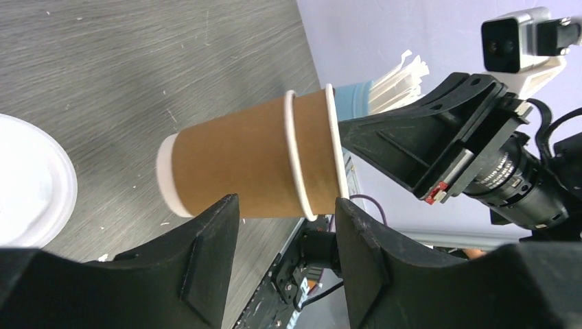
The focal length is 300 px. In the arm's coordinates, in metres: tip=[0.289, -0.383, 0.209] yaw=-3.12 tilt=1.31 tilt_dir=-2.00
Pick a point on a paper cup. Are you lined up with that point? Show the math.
Paper cup: at (261, 153)
Going straight down, the gripper lands at: (186, 205)
Error right in the image ≈ 0.001 m
Error up in the image ≈ 0.026 m
Image right, in the arm's axes = (cos(yaw), sin(yaw)) = (cos(-3.12), sin(-3.12)) = (-1.000, -0.022)
Image up, in the arm's axes = (-sin(yaw), cos(yaw)) = (0.022, -1.000)
Move = error right × image right + error up × image up = 0.001 × (-1.000, -0.022) + 0.026 × (0.022, -1.000) = (0.000, -0.026) m
Target = tip + move = (0.289, -0.383) + (0.000, -0.026) = (0.289, -0.409) m
Length of the move = √(0.000² + (-0.026)²) = 0.026 m
Lined up (within 0.02 m)? 0.026 ≥ 0.02, so no
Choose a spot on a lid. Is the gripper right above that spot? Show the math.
Lid: at (37, 171)
Going straight down, the gripper lands at: (186, 205)
Error right in the image ≈ -0.051 m
Error up in the image ≈ 0.023 m
Image right, in the arm's axes = (cos(yaw), sin(yaw)) = (cos(-3.12), sin(-3.12)) = (-1.000, -0.022)
Image up, in the arm's axes = (-sin(yaw), cos(yaw)) = (0.022, -1.000)
Move = error right × image right + error up × image up = -0.051 × (-1.000, -0.022) + 0.023 × (0.022, -1.000) = (0.052, -0.022) m
Target = tip + move = (0.289, -0.383) + (0.052, -0.022) = (0.341, -0.405) m
Length of the move = √(0.052² + (-0.022)²) = 0.056 m
Lined up (within 0.02 m)? 0.056 ≥ 0.02, so no
